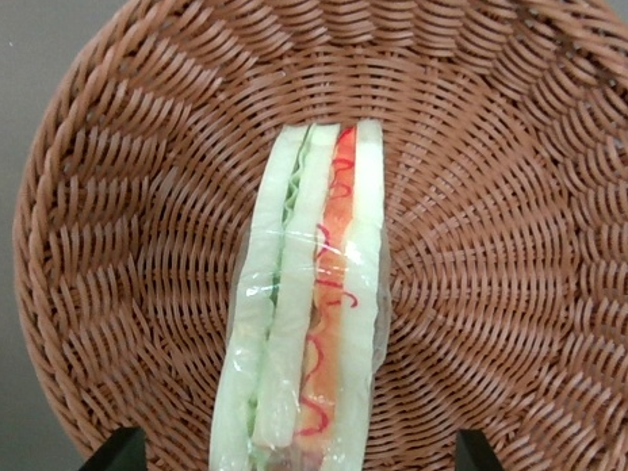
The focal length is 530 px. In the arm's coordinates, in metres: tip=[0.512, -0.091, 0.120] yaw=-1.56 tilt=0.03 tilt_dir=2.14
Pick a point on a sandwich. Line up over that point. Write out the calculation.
Sandwich: pixel (307, 330)
Going straight down, the gripper lands at: (304, 437)
Offset right in the picture ≈ 0.000 m
Offset up in the picture ≈ 0.029 m
Picture right, in the arm's axes = (cos(yaw), sin(yaw)) = (cos(-1.56), sin(-1.56)) = (0.011, -1.000)
Picture up, in the arm's axes = (-sin(yaw), cos(yaw)) = (1.000, 0.011)
Move = offset right × picture right + offset up × picture up = 0.000 × (0.011, -1.000) + 0.029 × (1.000, 0.011) = (0.029, 0.000) m
Target = tip + move = (0.512, -0.091) + (0.029, 0.000) = (0.541, -0.091) m
Distance to move = √(0.029² + 0.000²) = 0.029 m
Lined up before the move (within 0.02 m)? 0.029 ≥ 0.02, so no
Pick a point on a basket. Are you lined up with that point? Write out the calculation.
Basket: pixel (544, 276)
Going straight down, the gripper lands at: (304, 437)
Offset right in the picture ≈ 0.109 m
Offset up in the picture ≈ 0.030 m
Picture right, in the arm's axes = (cos(yaw), sin(yaw)) = (cos(-1.56), sin(-1.56)) = (0.011, -1.000)
Picture up, in the arm's axes = (-sin(yaw), cos(yaw)) = (1.000, 0.011)
Move = offset right × picture right + offset up × picture up = 0.109 × (0.011, -1.000) + 0.030 × (1.000, 0.011) = (0.031, -0.109) m
Target = tip + move = (0.512, -0.091) + (0.031, -0.109) = (0.543, -0.200) m
Distance to move = √(0.031² + (-0.109)²) = 0.113 m
Lined up (within 0.02 m)? 0.113 ≥ 0.02, so no
